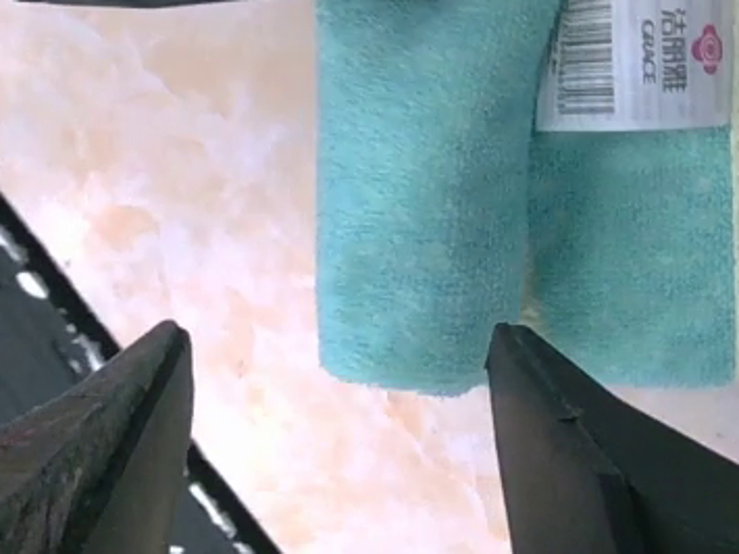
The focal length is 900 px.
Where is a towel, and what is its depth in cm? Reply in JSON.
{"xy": [679, 209], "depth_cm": 18.6}
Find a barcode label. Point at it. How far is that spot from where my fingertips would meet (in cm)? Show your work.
Where the fingertips would meet: pixel (347, 338), depth ≈ 14.9 cm
Barcode label: pixel (638, 73), depth ≈ 17.3 cm
Ahead = object depth - fingertip depth = 17.3 - 14.9 = 2.4 cm
Right of the fingertips ≈ 5.5 cm
Down from the fingertips ≈ -4.7 cm
Distance = √(ahead² + right² + down²) = √(2.4² + 5.5² + (-4.7)²) = 7.6 cm
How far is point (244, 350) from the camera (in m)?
0.260
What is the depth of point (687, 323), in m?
0.189
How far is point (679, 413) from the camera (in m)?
0.211
